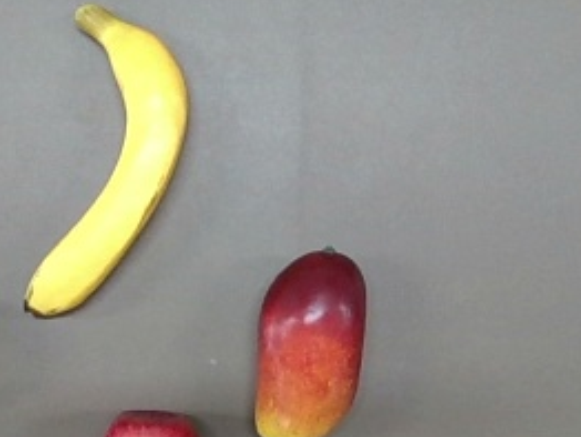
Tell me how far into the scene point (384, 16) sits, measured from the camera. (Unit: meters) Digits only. 0.550
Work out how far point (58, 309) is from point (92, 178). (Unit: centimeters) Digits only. 8.5
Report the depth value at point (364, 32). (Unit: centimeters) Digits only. 54.9
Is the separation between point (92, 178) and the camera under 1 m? yes
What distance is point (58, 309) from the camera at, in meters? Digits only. 0.514
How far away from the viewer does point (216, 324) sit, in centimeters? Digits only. 54.3
